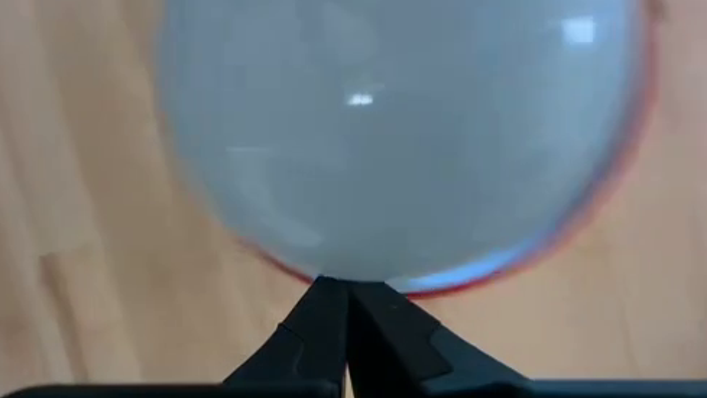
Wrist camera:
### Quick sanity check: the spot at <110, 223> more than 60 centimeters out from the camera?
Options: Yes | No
No

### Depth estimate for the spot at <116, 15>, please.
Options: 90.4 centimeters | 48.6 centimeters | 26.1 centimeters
26.1 centimeters

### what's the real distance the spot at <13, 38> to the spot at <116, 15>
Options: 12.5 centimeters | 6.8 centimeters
6.8 centimeters

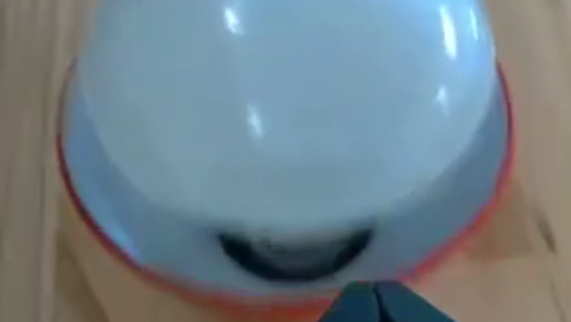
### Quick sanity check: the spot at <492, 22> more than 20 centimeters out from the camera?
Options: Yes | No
Yes

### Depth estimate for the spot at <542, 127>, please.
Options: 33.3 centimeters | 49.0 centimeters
33.3 centimeters

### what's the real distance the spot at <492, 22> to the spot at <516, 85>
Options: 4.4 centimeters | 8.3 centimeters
4.4 centimeters

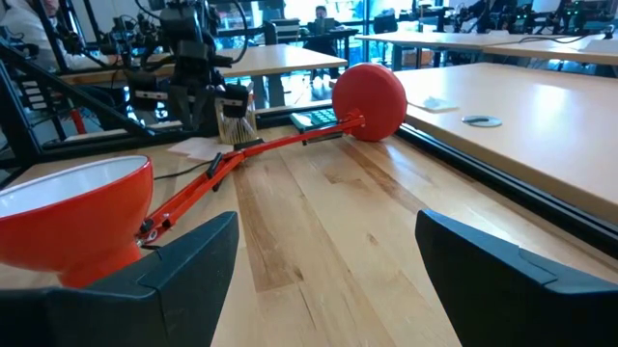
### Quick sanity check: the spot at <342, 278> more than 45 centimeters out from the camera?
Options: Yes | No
No

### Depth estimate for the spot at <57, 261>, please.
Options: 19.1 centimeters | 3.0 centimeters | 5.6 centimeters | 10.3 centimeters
19.1 centimeters

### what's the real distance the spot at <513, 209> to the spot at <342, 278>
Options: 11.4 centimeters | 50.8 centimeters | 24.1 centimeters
24.1 centimeters

